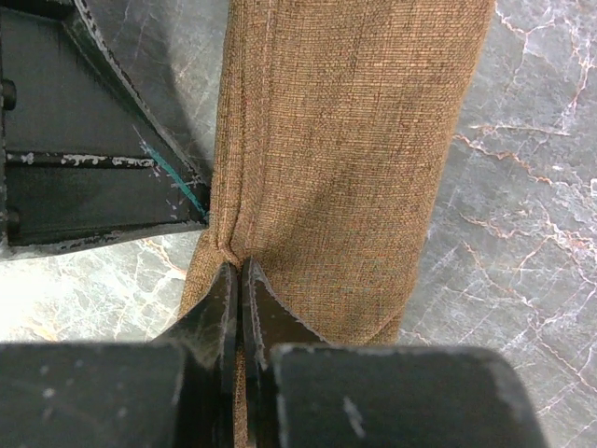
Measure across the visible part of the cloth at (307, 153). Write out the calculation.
Real size ~ 7.7 cm
Edge pixels: (217, 139), (439, 175)
Size in pixels = sqrt((439 - 217)**2 + (175 - 139)**2) = 225 px
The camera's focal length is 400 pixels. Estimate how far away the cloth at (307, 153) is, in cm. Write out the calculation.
Distance = focal length * real size / size in pixels = 400 * 7.7 / 225 = 13.7 cm
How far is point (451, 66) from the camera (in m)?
0.129
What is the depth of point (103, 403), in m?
0.031
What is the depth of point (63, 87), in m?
0.104
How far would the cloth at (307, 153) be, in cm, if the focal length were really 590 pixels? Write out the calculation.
Distance = focal length * real size / size in pixels = 590 * 7.7 / 225 = 20.2 cm
